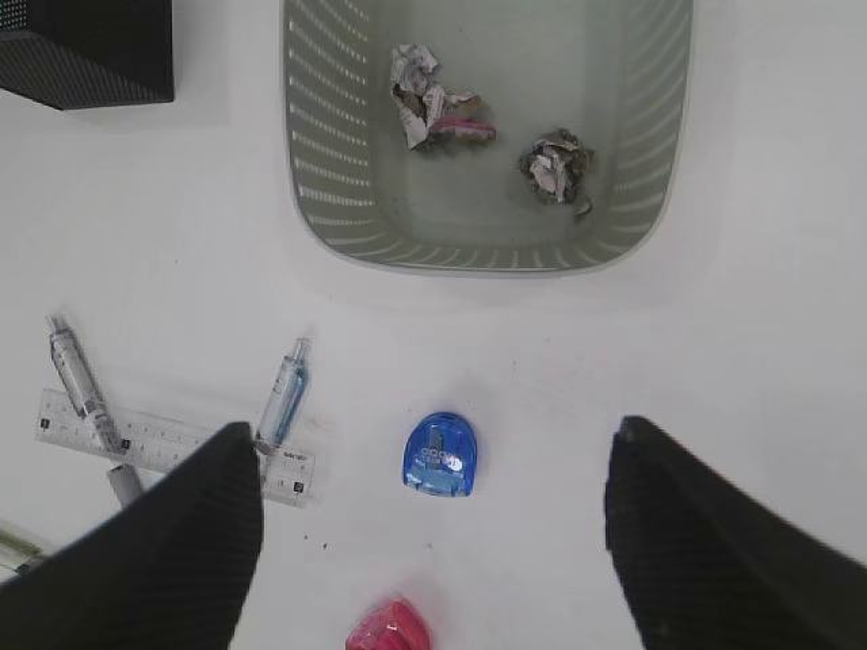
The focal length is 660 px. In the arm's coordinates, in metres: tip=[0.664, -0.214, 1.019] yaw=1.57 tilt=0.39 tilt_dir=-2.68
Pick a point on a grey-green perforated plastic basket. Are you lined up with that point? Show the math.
Grey-green perforated plastic basket: pixel (598, 68)
Spot straight below the gripper: (499, 314)
Error right in the image ≈ 0.047 m
Error up in the image ≈ 0.124 m
Image right, in the arm's axes = (cos(yaw), sin(yaw)) = (cos(1.57), sin(1.57)) = (0.001, 1.000)
Image up, in the arm's axes = (-sin(yaw), cos(yaw)) = (-1.000, 0.001)
Move = error right × image right + error up × image up = 0.047 × (0.001, 1.000) + 0.124 × (-1.000, 0.001) = (-0.124, 0.047) m
Target = tip + move = (0.664, -0.214) + (-0.124, 0.047) = (0.540, -0.167) m
Distance to move = √((-0.124)² + 0.047²) = 0.133 m
Lined up (within 0.02 m)? 0.133 ≥ 0.02, so no
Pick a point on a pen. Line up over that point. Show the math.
Pen: pixel (68, 355)
Spot straight below the gripper: (499, 314)
Error right in the image ≈ -0.240 m
Error up in the image ≈ -0.026 m
Image right, in the arm's axes = (cos(yaw), sin(yaw)) = (cos(1.57), sin(1.57)) = (0.001, 1.000)
Image up, in the arm's axes = (-sin(yaw), cos(yaw)) = (-1.000, 0.001)
Move = error right × image right + error up × image up = -0.240 × (0.001, 1.000) + (-0.026) × (-1.000, 0.001) = (0.026, -0.240) m
Target = tip + move = (0.664, -0.214) + (0.026, -0.240) = (0.690, -0.454) m
Distance to move = √(0.026² + (-0.240)²) = 0.241 m
Lined up before the move (within 0.02 m)? 0.241 ≥ 0.02, so no
